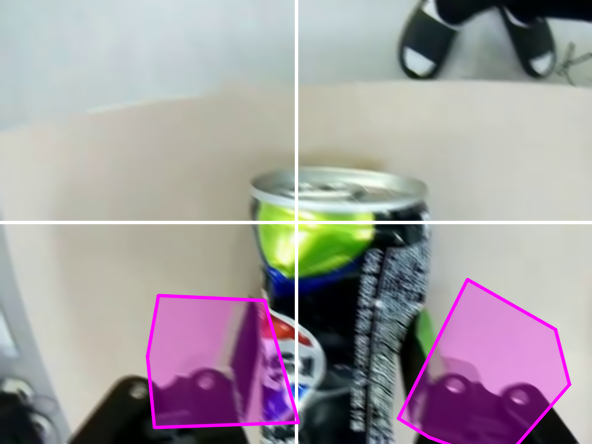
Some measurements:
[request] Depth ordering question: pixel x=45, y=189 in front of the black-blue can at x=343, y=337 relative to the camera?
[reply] nope
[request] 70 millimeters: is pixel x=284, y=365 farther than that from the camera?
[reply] yep
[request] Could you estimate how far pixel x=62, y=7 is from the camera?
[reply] It's about 793 millimeters away.
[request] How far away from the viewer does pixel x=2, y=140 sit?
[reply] Somewhere near 134 millimeters.
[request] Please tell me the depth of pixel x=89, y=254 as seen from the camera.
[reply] Its depth is about 145 millimeters.
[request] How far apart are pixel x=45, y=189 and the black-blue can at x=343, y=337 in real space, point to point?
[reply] My estimate is 115 millimeters.
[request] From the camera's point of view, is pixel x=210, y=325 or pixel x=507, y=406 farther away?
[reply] Pixel x=210, y=325, I'd say.
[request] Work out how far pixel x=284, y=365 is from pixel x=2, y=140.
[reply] Just about 130 millimeters.
